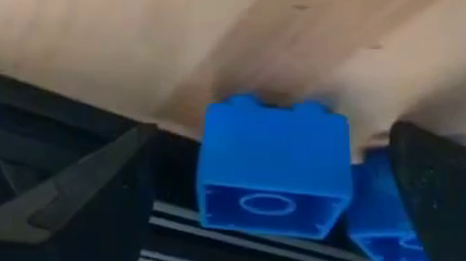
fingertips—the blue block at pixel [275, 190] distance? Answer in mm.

About 19 mm from the blue block at pixel [275, 190].

